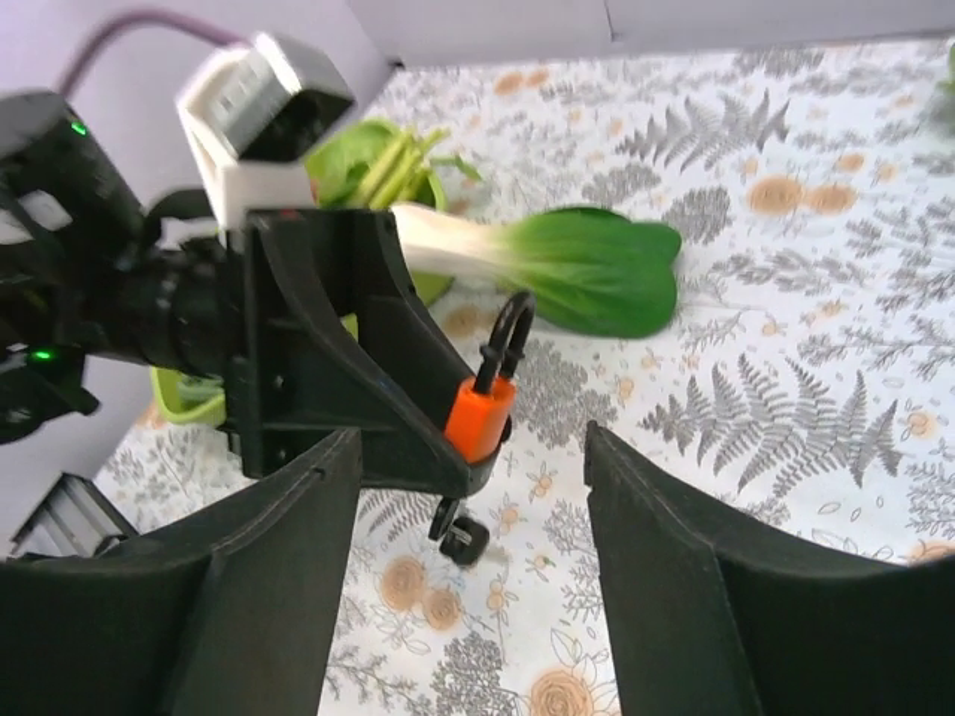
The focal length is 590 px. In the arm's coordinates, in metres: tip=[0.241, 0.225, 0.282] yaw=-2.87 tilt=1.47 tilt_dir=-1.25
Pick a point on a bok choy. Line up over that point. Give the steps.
Bok choy: pixel (560, 266)
Where the gripper would land: (677, 619)
Gap right in the image ~ -0.033 m
Gap up in the image ~ 0.244 m
Image right, in the arm's axes = (cos(yaw), sin(yaw)) = (cos(-2.87), sin(-2.87)) = (-0.963, -0.268)
Image up, in the arm's axes = (-sin(yaw), cos(yaw)) = (0.268, -0.963)
Move = gap right * image right + gap up * image up = -0.033 * (-0.963, -0.268) + 0.244 * (0.268, -0.963) = (0.097, -0.226) m
New position = tip + move = (0.241, 0.225) + (0.097, -0.226) = (0.338, -0.001) m
Length of the move = sqrt(0.097**2 + (-0.226)**2) = 0.246 m
Lined up before the move (within 0.02 m)? 0.246 >= 0.02, so no
